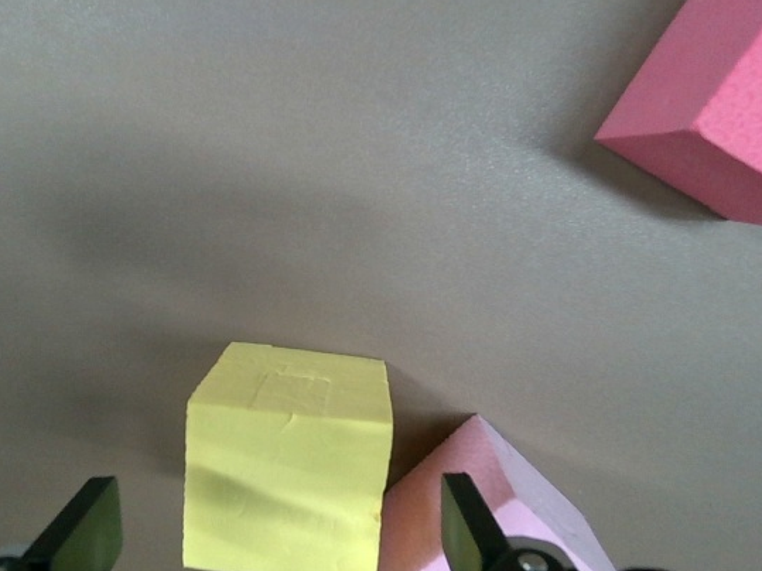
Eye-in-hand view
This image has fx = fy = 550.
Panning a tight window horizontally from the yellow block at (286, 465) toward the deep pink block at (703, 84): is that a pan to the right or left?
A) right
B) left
A
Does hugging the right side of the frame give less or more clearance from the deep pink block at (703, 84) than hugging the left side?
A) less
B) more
A
